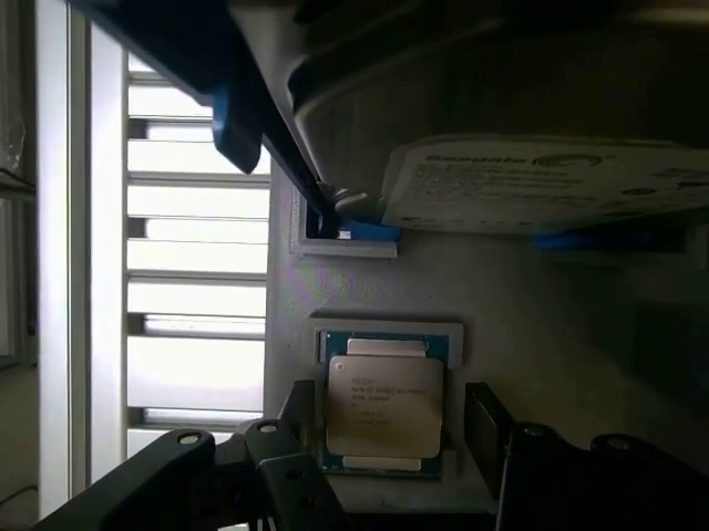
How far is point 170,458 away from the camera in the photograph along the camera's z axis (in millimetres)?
87

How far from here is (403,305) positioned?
16.9 centimetres

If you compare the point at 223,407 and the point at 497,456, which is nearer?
the point at 497,456

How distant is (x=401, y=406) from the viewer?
0.516ft

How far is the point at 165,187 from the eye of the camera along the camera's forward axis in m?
0.178

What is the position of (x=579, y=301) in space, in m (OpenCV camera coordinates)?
(0.088, 0.012, 0.168)

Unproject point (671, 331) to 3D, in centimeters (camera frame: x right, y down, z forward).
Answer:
(12.3, 2.3, 16.6)

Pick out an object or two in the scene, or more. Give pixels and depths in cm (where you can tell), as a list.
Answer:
- cpu (384, 407): 15.7 cm
- hard drive (543, 183)

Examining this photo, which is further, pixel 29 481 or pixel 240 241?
pixel 29 481

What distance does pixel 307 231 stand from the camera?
133 millimetres

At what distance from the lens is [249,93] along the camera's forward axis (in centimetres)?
4.3

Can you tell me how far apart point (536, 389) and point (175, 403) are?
147 millimetres

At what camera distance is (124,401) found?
182 millimetres

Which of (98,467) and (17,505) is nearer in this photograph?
(98,467)

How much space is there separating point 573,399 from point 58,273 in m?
0.214

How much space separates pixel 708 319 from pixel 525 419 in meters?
0.079

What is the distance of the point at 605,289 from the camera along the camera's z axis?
0.167 meters

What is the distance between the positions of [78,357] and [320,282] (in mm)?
109
